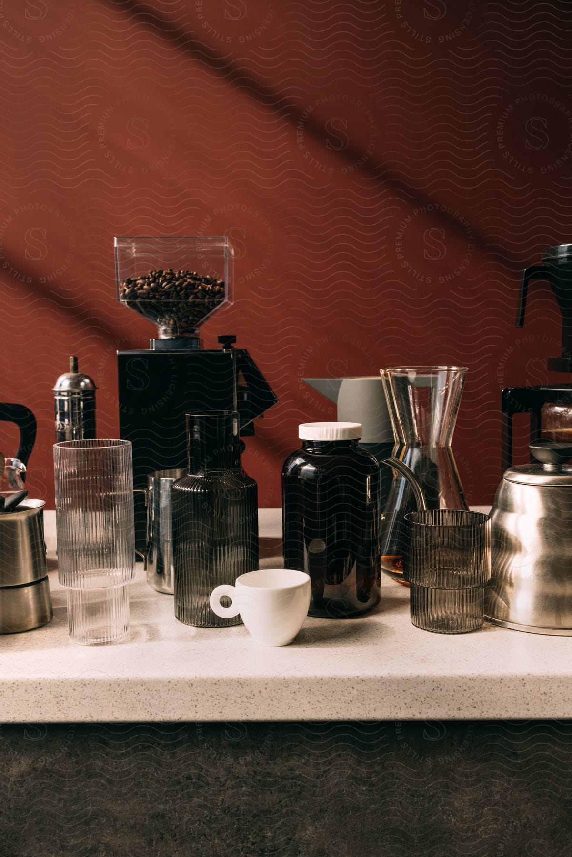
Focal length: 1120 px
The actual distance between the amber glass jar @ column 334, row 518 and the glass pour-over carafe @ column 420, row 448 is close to 13.1 cm.
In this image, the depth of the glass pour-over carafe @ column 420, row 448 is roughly 98.0 cm.
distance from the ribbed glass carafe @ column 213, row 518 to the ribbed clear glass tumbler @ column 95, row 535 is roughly 9.3 cm
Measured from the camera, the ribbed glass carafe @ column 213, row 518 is 89.0 cm away.
